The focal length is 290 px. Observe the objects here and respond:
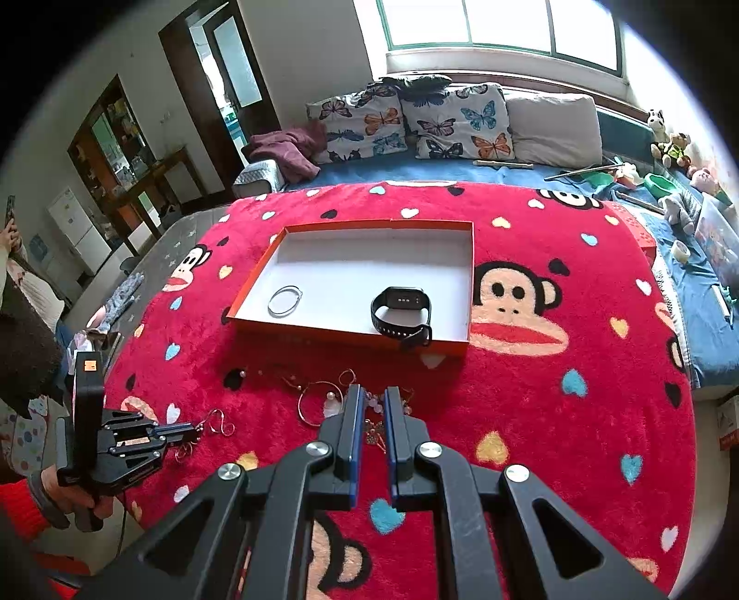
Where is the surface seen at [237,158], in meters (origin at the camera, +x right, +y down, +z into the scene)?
(-1.318, -1.589, 2.250)

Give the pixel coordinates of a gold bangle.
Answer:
[319, 406]

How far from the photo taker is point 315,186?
51.73 inches

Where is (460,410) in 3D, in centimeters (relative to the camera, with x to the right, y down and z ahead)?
(8.1, 8.2, 23.9)

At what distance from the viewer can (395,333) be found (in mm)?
256

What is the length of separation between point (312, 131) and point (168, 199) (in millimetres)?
2211

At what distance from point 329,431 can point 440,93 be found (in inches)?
67.66

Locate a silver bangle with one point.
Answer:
(284, 300)

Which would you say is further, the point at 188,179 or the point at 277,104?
the point at 188,179

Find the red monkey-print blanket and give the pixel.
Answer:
[554,393]

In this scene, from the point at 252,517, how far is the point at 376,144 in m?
1.740

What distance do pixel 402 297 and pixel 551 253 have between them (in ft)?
0.743

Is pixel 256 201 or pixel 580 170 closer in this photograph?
pixel 256 201

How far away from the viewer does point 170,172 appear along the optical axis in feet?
7.064

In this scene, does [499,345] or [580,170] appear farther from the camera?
[580,170]

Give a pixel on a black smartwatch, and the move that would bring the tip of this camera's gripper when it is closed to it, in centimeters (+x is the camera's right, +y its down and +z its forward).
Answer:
(402, 314), offset (3.3, -4.1, 18.6)

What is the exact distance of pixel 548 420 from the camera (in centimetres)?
21.1

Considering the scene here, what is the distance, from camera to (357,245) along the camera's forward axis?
1.326ft

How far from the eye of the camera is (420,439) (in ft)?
0.286

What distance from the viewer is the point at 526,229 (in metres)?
0.367

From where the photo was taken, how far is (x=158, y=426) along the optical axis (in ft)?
0.764

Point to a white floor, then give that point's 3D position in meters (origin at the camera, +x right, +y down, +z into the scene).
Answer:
(350, 258), at (-0.029, -0.085, 0.392)
